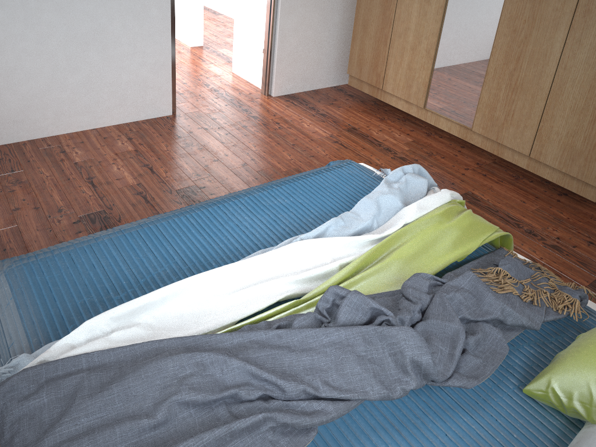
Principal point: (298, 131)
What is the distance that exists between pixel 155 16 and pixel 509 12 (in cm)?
234

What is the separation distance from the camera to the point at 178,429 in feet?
4.00

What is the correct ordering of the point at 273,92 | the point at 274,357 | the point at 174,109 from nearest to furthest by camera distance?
1. the point at 274,357
2. the point at 174,109
3. the point at 273,92

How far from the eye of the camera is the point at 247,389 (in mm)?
1301

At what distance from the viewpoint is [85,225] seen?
256 cm

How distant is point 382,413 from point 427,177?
1.39 meters

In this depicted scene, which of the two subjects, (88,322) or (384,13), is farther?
(384,13)

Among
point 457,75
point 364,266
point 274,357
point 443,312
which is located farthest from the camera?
point 457,75

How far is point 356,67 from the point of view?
4.38 m

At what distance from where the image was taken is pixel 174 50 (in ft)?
12.3

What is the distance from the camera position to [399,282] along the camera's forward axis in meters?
1.83

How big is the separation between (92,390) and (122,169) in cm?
195

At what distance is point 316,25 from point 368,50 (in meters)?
0.53

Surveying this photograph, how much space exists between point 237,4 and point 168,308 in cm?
347

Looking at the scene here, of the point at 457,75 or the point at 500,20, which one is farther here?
the point at 457,75

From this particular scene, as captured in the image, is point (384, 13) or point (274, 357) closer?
point (274, 357)

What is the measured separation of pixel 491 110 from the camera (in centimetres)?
341

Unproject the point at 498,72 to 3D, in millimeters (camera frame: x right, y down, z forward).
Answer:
(1311, -385, 3320)

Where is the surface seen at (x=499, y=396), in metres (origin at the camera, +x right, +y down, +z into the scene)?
(0.60, 0.79, 1.52)

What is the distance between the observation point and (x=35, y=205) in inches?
105

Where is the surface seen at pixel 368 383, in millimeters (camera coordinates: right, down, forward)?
(186, 671, 1350)

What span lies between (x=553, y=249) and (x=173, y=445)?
2.31 m

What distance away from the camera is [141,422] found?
120 cm
